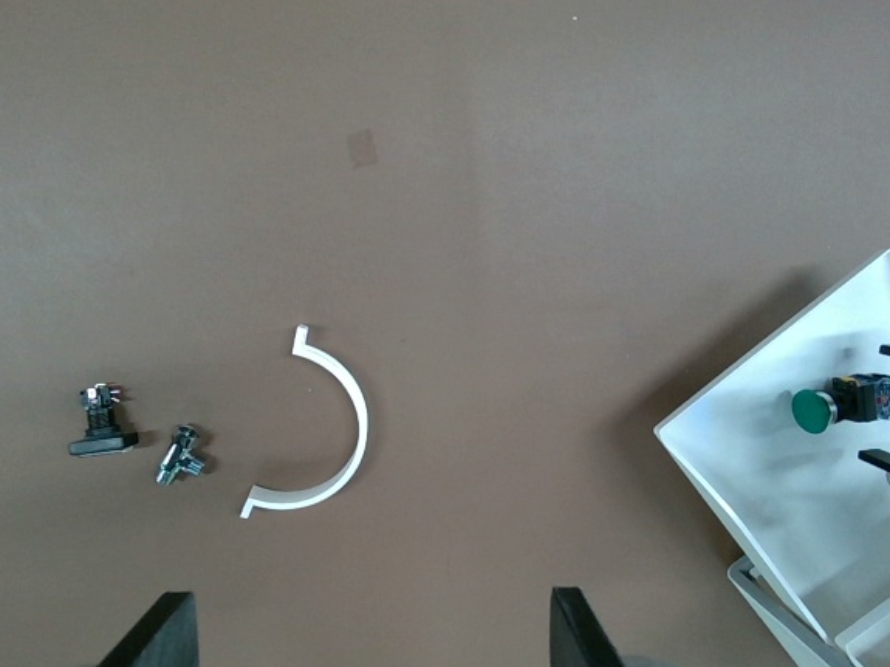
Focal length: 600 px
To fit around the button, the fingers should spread 3.3 cm.
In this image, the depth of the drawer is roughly 56.0 cm.
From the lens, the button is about 50.7 cm away.
